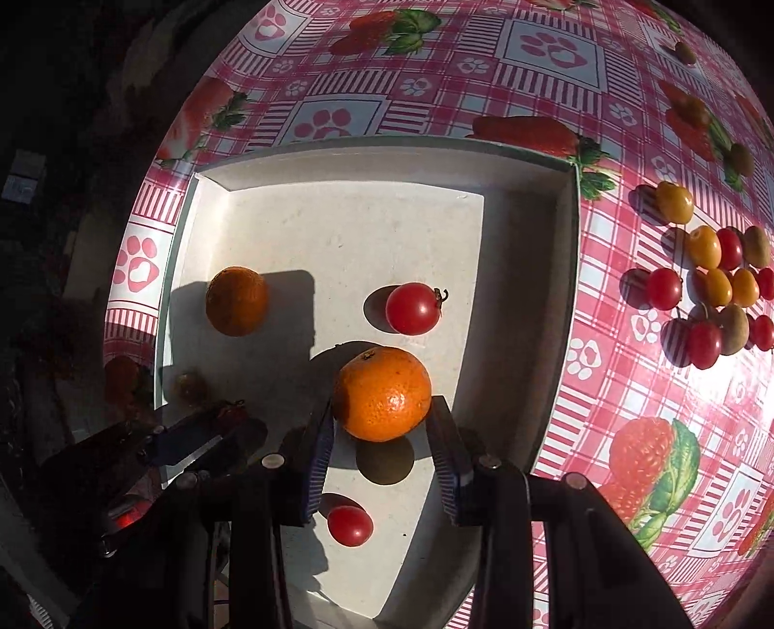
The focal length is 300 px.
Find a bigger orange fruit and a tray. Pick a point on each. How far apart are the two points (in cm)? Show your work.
Bigger orange fruit: at (382, 392), depth ~ 9.9 cm
Tray: at (342, 219), depth ~ 14.7 cm
Gap in the image plane ~ 8.1 cm
Depth gap = 14.7 - 9.9 = 4.8 cm
Total distance = sqrt(gap in the image plane**2 + depth gap**2) = sqrt(8.1**2 + 4.8**2) = 9.4 cm
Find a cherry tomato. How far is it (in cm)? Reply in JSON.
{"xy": [350, 525], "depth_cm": 12.4}
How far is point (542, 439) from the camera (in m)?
0.09
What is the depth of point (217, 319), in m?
0.14
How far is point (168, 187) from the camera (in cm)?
16.9
